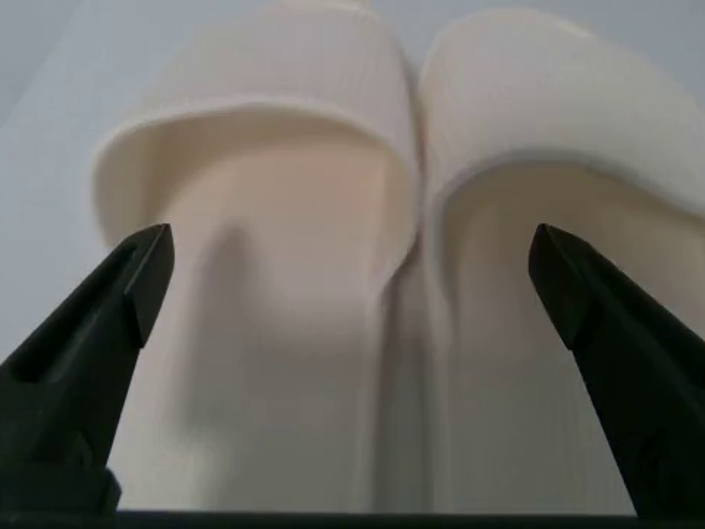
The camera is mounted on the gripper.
Q: Between the surface at column 464, row 484 and the surface at column 654, row 40, what's the distance, in meters? Answer in a sentence.
A: The actual distance between the surface at column 464, row 484 and the surface at column 654, row 40 is close to 0.216 meters.
Q: depth of the surface at column 533, row 500
[meters] Answer in a sentence.
A: Looking through the camera, the surface at column 533, row 500 is about 0.142 meters away.
Q: Compute the depth of the surface at column 388, row 466 in camera coordinates. [meters] Answer in a sentence.
A: Seen from the camera, the surface at column 388, row 466 lies at a depth of 0.144 meters.
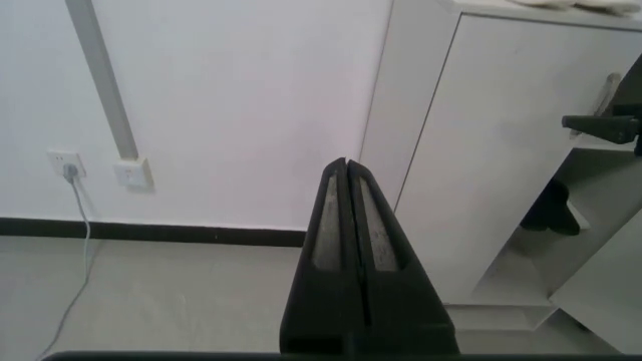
Q: Between the surface at column 77, row 207 and the surface at column 335, row 99, what's the distance, in meters? Answer in a sentence.
A: The actual distance between the surface at column 77, row 207 and the surface at column 335, row 99 is close to 0.859 meters.
Q: depth of the surface at column 179, row 234
[meters] Answer in a sentence.
A: Looking through the camera, the surface at column 179, row 234 is about 1.081 meters away.
Q: Compute the depth of the surface at column 60, row 36 in camera coordinates. [meters] Answer in a sentence.
A: Seen from the camera, the surface at column 60, row 36 lies at a depth of 0.709 meters.
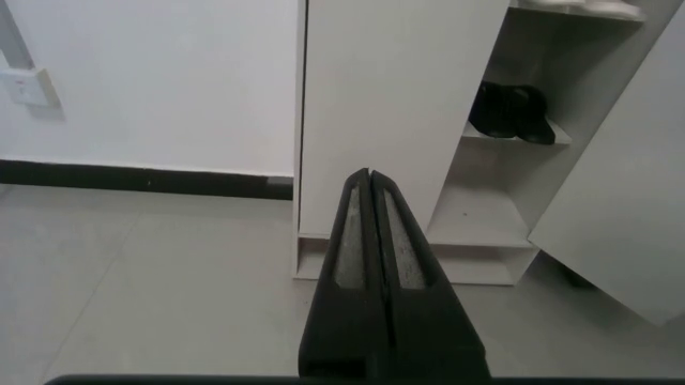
Q: Between the surface at column 162, row 232 and the surface at column 143, row 76, what's the distance, in meters? Answer in a sentence.
A: The actual distance between the surface at column 162, row 232 and the surface at column 143, row 76 is close to 0.391 meters.
Q: depth of the surface at column 162, row 328
[meters] Answer in a sentence.
A: Looking through the camera, the surface at column 162, row 328 is about 0.735 meters away.
Q: Compute the depth of the surface at column 569, row 169 in camera coordinates. [meters] Answer in a sentence.
A: Seen from the camera, the surface at column 569, row 169 lies at a depth of 0.697 meters.
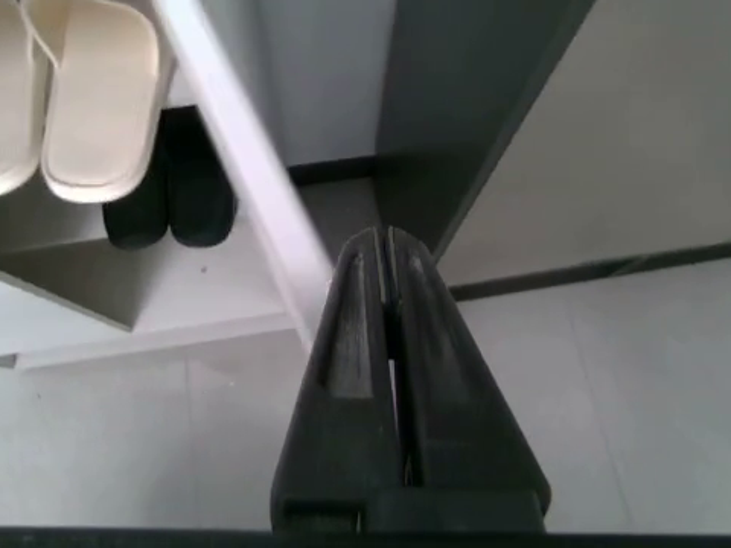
Q: Between the surface at column 67, row 423 and the surface at column 579, row 468, what's the distance, in meters? Answer in a sentence.
A: The actual distance between the surface at column 67, row 423 and the surface at column 579, row 468 is close to 0.971 meters.
Q: depth of the surface at column 67, row 423
[meters] Answer in a sentence.
A: Looking through the camera, the surface at column 67, row 423 is about 0.920 meters away.
Q: Compute the depth of the surface at column 154, row 50 in camera coordinates. [meters] Answer in a sentence.
A: Seen from the camera, the surface at column 154, row 50 lies at a depth of 0.367 meters.
